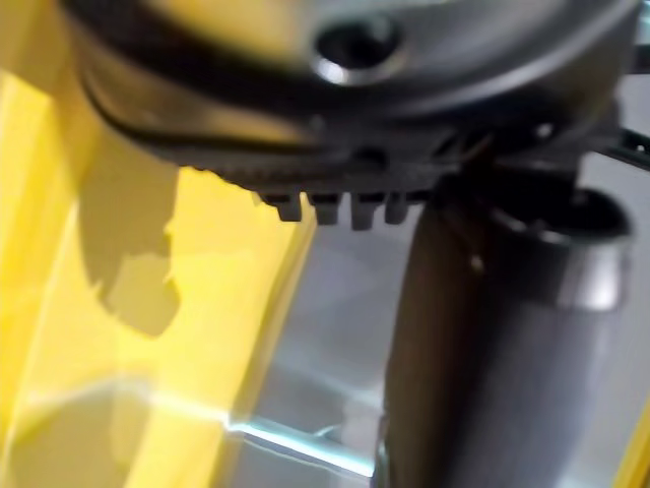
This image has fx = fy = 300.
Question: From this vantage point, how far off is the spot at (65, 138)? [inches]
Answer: Estimated at 2.7 inches.

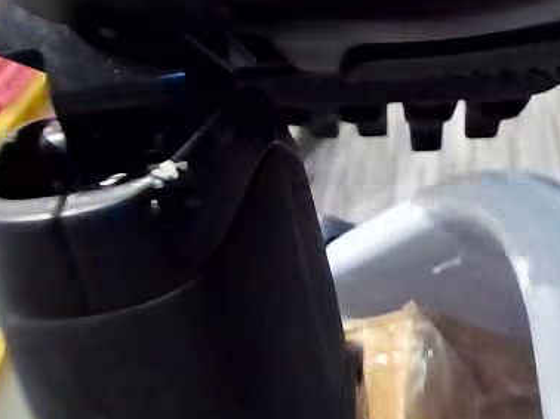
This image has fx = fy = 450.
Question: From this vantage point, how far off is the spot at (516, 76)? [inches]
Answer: Estimated at 2.5 inches.

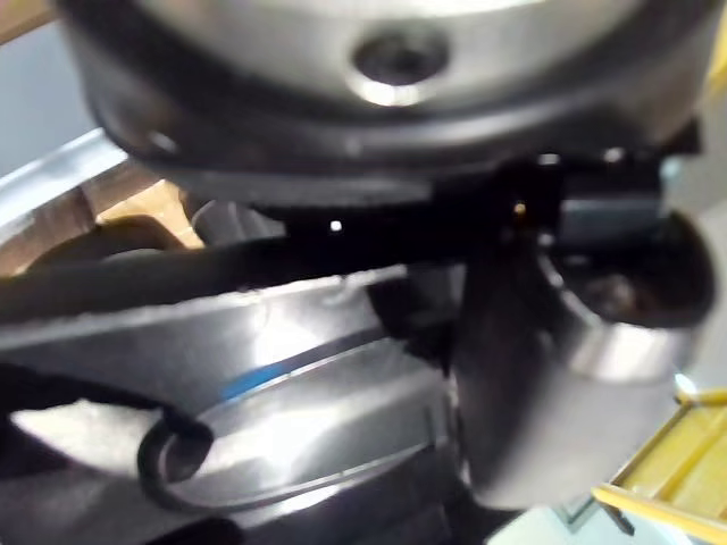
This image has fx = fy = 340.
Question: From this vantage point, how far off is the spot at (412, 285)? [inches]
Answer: Estimated at 2.8 inches.

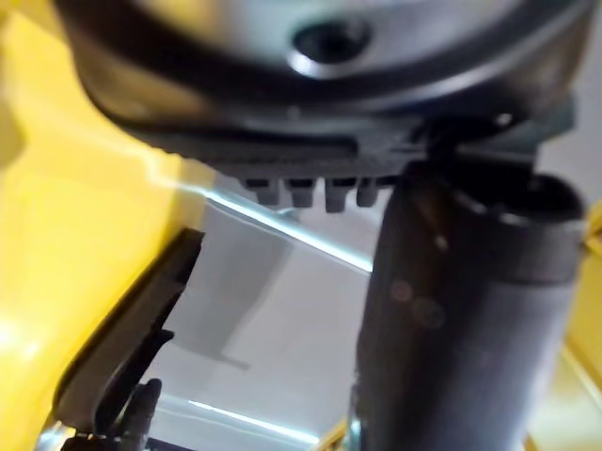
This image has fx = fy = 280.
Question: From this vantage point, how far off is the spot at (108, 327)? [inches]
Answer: Estimated at 9.7 inches.

